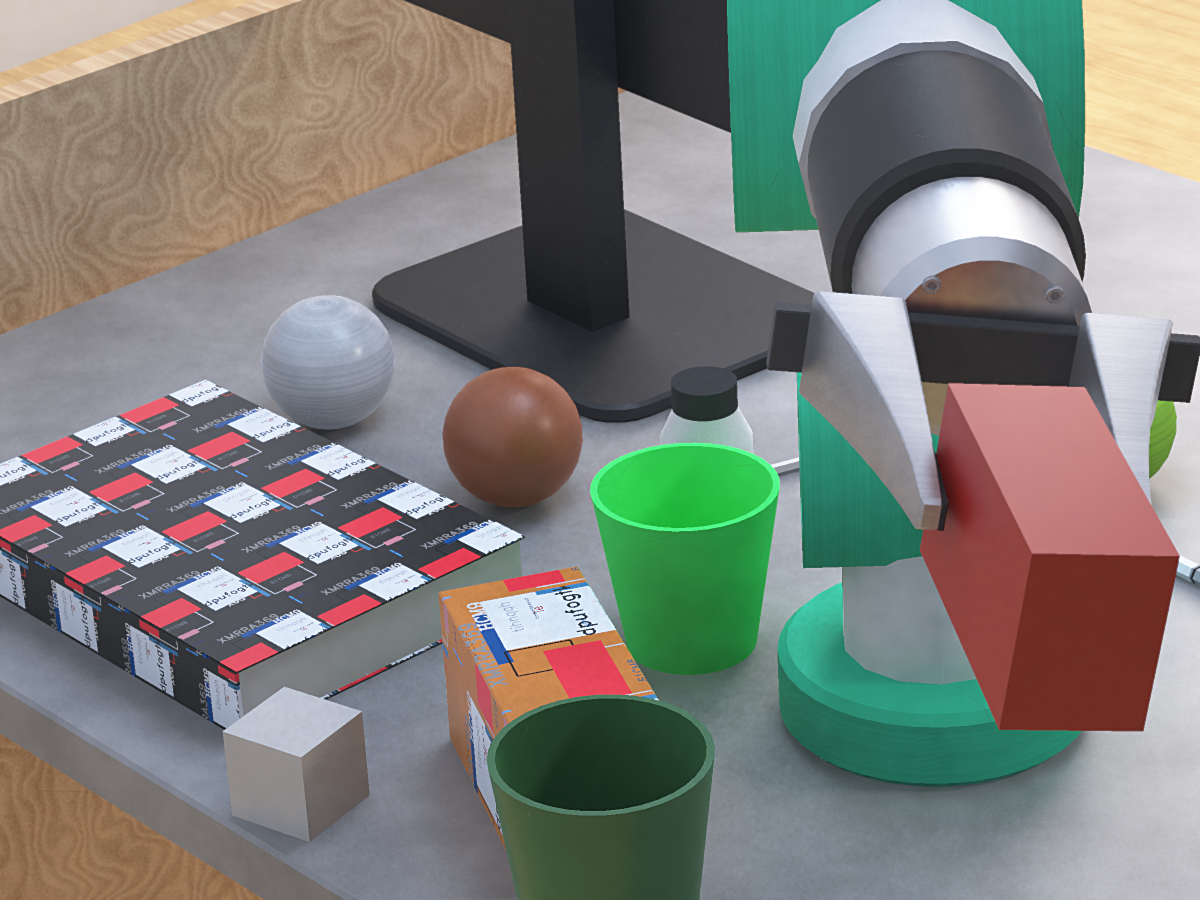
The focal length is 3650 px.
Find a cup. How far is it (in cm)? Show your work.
Location: (687, 572)
Opposite edges: (658, 670), (691, 443)
Span in pixels = sqrt((691 - 658)^2 + (670 - 443)^2) = 229 px
True span ≈ 10.3 cm
Depth = focal length * true span / span in pixels = 3650 * 10.3 / 229 = 164.2 cm
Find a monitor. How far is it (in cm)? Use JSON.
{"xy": [574, 217], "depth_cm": 186.9}
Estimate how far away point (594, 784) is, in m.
1.396
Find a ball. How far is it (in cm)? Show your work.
Location: (327, 362)
Opposite edges: (261, 362), (394, 362)
Span in pixels = 394 - 261 = 133 px
True span ≈ 6.6 cm
Depth = focal length * true span / span in pixels = 3650 * 6.6 / 133 = 181.1 cm
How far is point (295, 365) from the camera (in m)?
1.789
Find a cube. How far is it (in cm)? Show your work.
Location: (296, 763)
Opposite edges: (289, 688), (303, 839)
Span in pixels = sqrt((303 - 289)^2 + (839 - 688)^2) = 152 px
True span ≈ 6.5 cm
Depth = focal length * true span / span in pixels = 3650 * 6.5 / 152 = 156.1 cm
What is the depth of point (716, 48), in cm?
177.3
